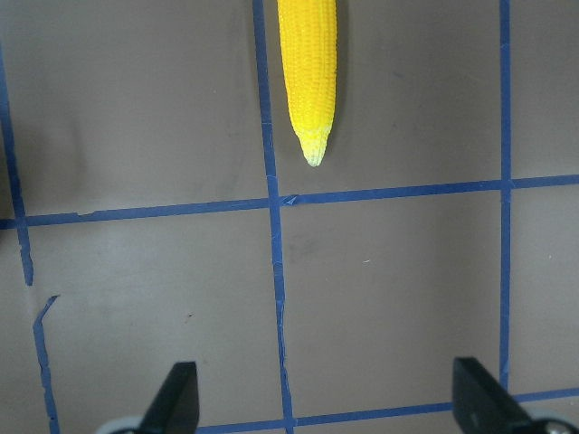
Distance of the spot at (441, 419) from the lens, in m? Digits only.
0.467
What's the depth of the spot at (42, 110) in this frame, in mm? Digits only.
389
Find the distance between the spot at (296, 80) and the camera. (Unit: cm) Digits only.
36.2
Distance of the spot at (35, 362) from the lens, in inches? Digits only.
16.8
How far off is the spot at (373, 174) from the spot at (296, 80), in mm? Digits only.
122
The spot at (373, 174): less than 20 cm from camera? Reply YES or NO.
NO
